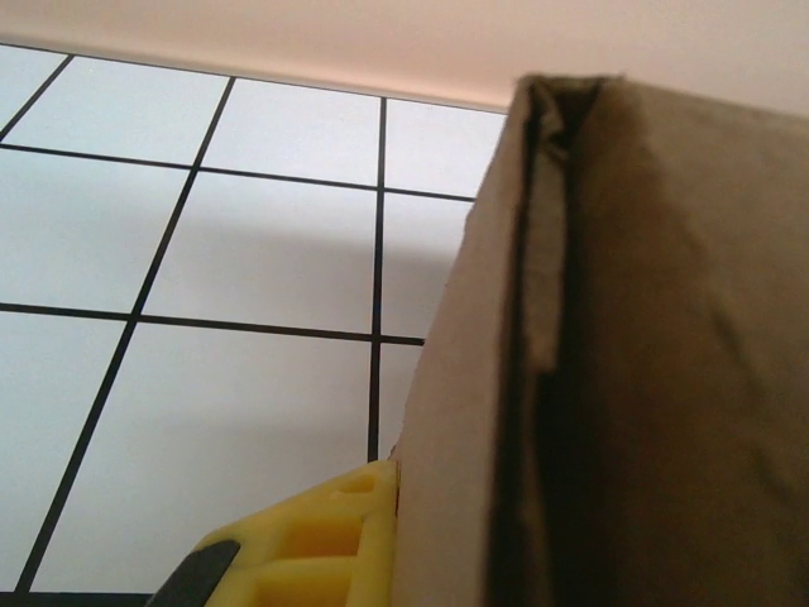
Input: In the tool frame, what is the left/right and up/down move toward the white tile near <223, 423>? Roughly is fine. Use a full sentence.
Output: Move the gripper 67 mm to the left and 47 mm down.
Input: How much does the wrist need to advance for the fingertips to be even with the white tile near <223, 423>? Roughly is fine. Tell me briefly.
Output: Looks like 75 mm.
